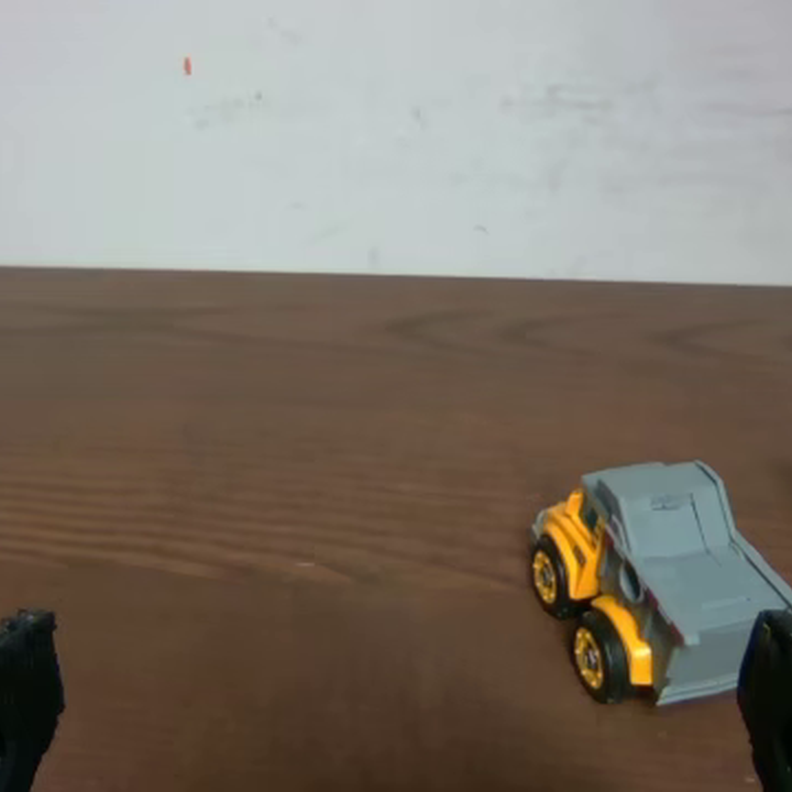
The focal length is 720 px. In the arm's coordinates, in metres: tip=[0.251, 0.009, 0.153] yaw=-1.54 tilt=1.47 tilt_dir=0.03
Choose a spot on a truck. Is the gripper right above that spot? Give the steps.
Truck: at (645, 564)
Where the gripper would land: below the image
Gap right in the image ~ 0.090 m
Gap up in the image ~ 0.118 m
Image right, in the arm's axes = (cos(yaw), sin(yaw)) = (cos(-1.54), sin(-1.54)) = (0.031, -1.000)
Image up, in the arm's axes = (-sin(yaw), cos(yaw)) = (1.000, 0.031)
Move = gap right * image right + gap up * image up = 0.090 * (0.031, -1.000) + 0.118 * (1.000, 0.031) = (0.121, -0.086) m
Goal = tip + move = (0.251, 0.009) + (0.121, -0.086) = (0.372, -0.077) m
Distance to move = sqrt(0.121**2 + (-0.086)**2) = 0.148 m
Lined up (within 0.02 m)? 0.148 >= 0.02, so no
